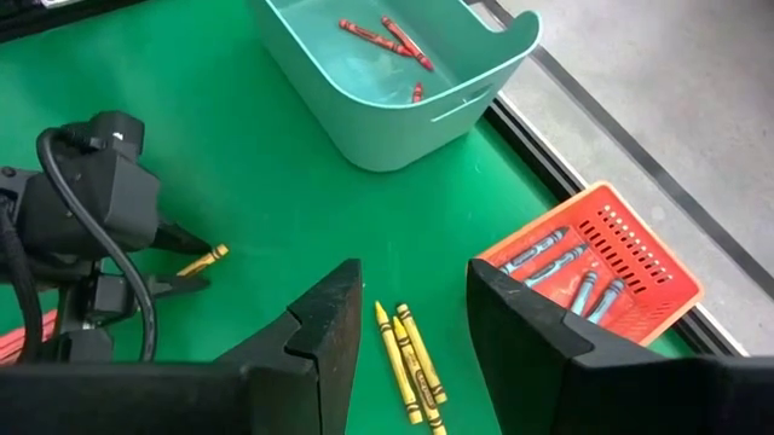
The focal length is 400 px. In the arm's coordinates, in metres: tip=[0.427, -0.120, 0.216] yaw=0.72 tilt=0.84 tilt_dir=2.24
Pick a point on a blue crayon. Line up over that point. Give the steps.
Blue crayon: pixel (549, 241)
Going straight down, the gripper lands at: (383, 369)
Error right in the picture ~ 0.147 m
Error up in the picture ~ 0.107 m
Picture right, in the arm's axes = (cos(yaw), sin(yaw)) = (cos(0.72), sin(0.72)) = (0.752, 0.659)
Picture up, in the arm's axes = (-sin(yaw), cos(yaw)) = (-0.659, 0.752)
Move = error right * picture right + error up * picture up = 0.147 * (0.752, 0.659) + 0.107 * (-0.659, 0.752) = (0.040, 0.177) m
Goal = tip + move = (0.427, -0.120) + (0.040, 0.177) = (0.467, 0.057) m
Length of the move = sqrt(0.040**2 + 0.177**2) = 0.181 m
Lined up to begin with (within 0.02 m)? 0.181 >= 0.02, so no
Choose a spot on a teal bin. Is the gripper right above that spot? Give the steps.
Teal bin: pixel (353, 79)
Going straight down, the gripper lands at: (383, 369)
Error right in the picture ~ -0.033 m
Error up in the picture ~ 0.286 m
Picture right, in the arm's axes = (cos(yaw), sin(yaw)) = (cos(0.72), sin(0.72)) = (0.752, 0.659)
Picture up, in the arm's axes = (-sin(yaw), cos(yaw)) = (-0.659, 0.752)
Move = error right * picture right + error up * picture up = -0.033 * (0.752, 0.659) + 0.286 * (-0.659, 0.752) = (-0.213, 0.193) m
Goal = tip + move = (0.427, -0.120) + (-0.213, 0.193) = (0.214, 0.073) m
Length of the move = sqrt((-0.213)**2 + 0.193**2) = 0.287 m
Lined up (within 0.02 m)? 0.287 >= 0.02, so no
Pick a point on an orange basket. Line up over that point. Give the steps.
Orange basket: pixel (627, 254)
Going straight down, the gripper lands at: (383, 369)
Error right in the picture ~ 0.204 m
Error up in the picture ~ 0.088 m
Picture right, in the arm's axes = (cos(yaw), sin(yaw)) = (cos(0.72), sin(0.72)) = (0.752, 0.659)
Picture up, in the arm's axes = (-sin(yaw), cos(yaw)) = (-0.659, 0.752)
Move = error right * picture right + error up * picture up = 0.204 * (0.752, 0.659) + 0.088 * (-0.659, 0.752) = (0.095, 0.201) m
Goal = tip + move = (0.427, -0.120) + (0.095, 0.201) = (0.522, 0.081) m
Length of the move = sqrt(0.095**2 + 0.201**2) = 0.222 m
Lined up to begin with (within 0.02 m)? 0.222 >= 0.02, so no
